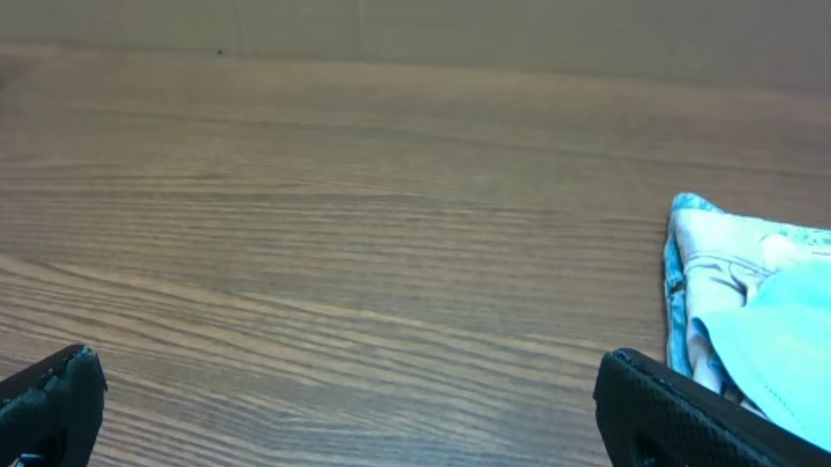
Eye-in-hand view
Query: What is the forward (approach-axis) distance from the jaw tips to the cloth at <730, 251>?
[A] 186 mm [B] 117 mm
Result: [A]
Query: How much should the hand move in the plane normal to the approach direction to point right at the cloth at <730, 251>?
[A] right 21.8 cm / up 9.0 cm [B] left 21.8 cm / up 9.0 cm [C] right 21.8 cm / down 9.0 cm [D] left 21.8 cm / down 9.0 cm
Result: [C]
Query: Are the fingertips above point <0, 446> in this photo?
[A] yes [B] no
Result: [A]
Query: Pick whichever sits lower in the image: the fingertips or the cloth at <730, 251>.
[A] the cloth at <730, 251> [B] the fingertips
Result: [B]
